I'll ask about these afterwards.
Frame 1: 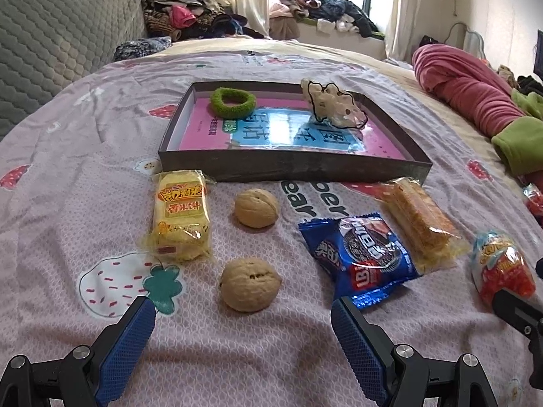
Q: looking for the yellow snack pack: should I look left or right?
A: left
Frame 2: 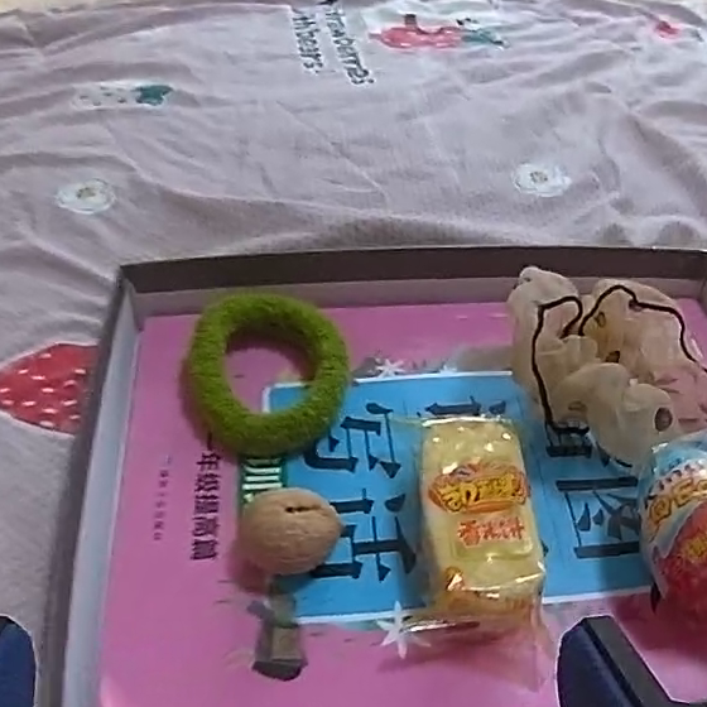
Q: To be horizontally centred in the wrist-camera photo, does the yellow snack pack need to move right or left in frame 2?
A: left
